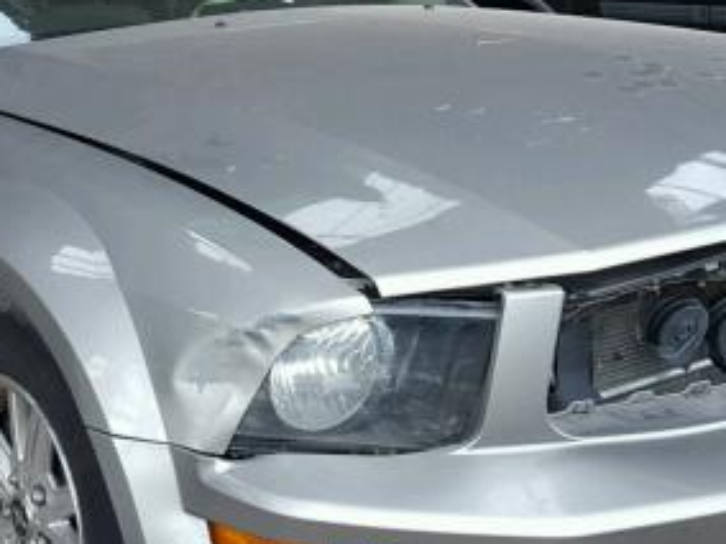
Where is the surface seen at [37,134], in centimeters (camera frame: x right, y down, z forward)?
(-55, -23, 230)

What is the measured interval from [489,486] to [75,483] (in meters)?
0.64

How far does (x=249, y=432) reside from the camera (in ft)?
6.15

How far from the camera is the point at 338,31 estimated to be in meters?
2.91

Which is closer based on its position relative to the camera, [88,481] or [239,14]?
[88,481]

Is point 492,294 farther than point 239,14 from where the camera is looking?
No

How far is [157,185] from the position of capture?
2.07m

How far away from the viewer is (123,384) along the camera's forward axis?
6.40 feet

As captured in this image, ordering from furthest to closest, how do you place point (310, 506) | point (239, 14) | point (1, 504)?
point (239, 14), point (1, 504), point (310, 506)

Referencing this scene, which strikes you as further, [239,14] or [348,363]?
[239,14]

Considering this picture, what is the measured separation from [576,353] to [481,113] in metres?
0.47

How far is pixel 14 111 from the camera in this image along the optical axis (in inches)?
94.4

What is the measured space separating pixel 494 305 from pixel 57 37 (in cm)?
137

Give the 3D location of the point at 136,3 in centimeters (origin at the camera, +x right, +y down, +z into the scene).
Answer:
(-51, -60, 307)

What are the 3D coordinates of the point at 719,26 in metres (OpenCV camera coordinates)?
(1.38, -0.95, 5.43)

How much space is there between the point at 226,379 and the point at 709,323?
0.75 metres

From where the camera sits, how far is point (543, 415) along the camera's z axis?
1877 mm

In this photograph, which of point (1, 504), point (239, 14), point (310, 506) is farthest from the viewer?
point (239, 14)

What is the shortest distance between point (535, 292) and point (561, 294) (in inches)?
1.4

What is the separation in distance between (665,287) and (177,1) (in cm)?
151

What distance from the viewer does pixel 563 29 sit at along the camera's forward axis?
9.81ft

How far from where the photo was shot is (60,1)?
297 cm

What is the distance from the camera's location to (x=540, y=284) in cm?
188
